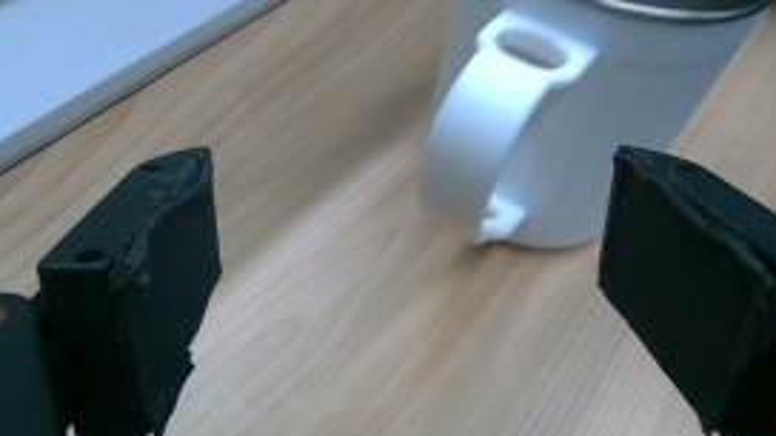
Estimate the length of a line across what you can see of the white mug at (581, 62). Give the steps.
Actual size ≈ 7.7 cm
Endpoints: (449, 37), (712, 88)
Size in pixels = √((712 − 449)² + (88 − 37)²) = 268 px
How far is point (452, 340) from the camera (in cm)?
19.8
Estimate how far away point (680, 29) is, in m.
0.151
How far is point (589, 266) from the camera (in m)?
0.223
